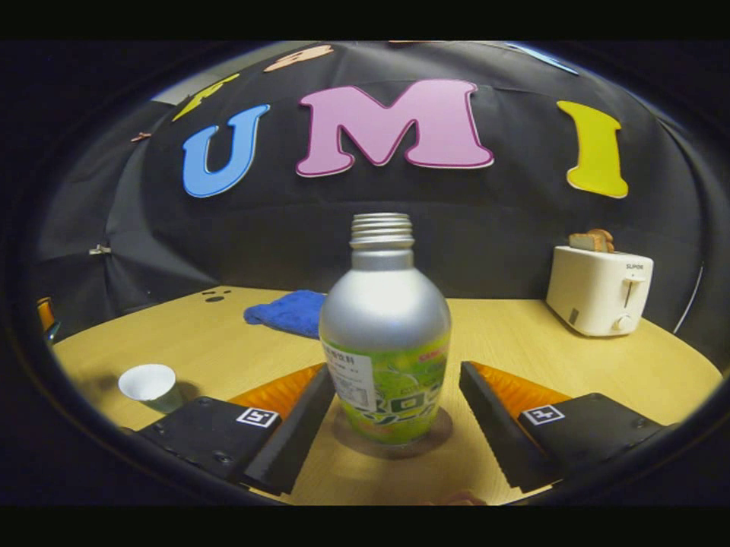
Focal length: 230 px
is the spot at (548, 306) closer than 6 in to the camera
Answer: No
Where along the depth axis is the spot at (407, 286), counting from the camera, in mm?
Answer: 96 mm
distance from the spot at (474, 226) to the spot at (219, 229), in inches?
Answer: 24.0 in
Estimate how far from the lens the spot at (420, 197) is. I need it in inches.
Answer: 15.2 in
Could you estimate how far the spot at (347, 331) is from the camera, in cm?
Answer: 9.1 cm
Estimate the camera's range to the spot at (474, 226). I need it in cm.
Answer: 38.8 cm
